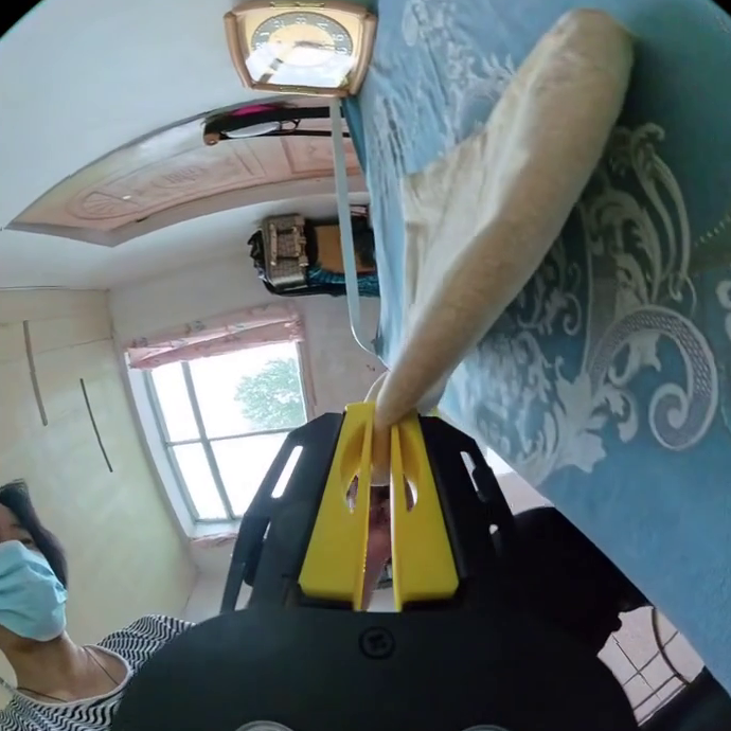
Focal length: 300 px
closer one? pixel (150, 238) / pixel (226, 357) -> It looks like pixel (150, 238) is nearer.
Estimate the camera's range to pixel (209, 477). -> Pixel (209, 477) sits about 4.58 m away.
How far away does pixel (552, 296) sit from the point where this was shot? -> 0.26 m or so.
